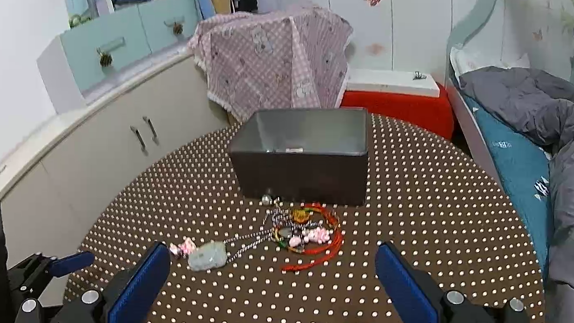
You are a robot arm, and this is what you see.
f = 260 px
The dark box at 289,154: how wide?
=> Approximately 13.7 cm.
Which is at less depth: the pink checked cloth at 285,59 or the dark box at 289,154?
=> Looks like the dark box.
